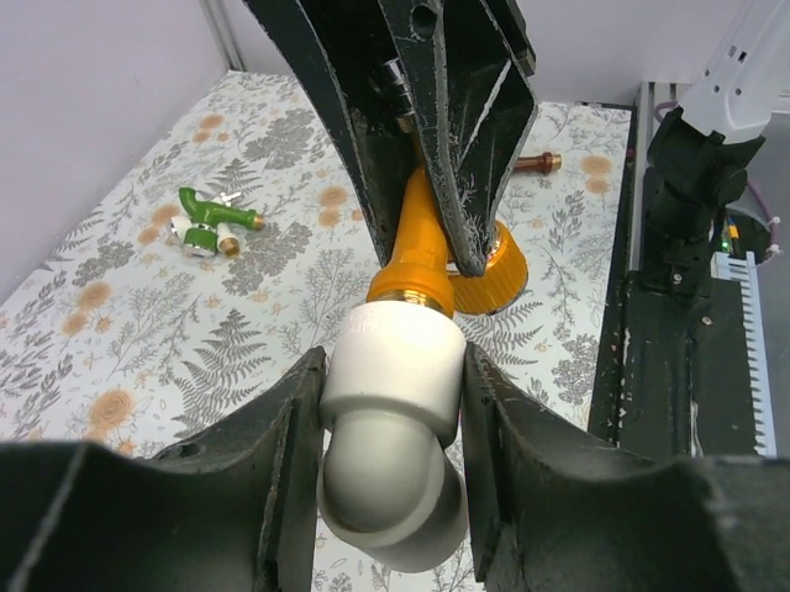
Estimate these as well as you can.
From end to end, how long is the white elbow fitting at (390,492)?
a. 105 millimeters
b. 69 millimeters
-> b
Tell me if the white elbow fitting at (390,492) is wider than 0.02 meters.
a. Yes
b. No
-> a
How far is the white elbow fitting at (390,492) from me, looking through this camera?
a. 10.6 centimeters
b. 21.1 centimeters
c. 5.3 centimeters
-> a
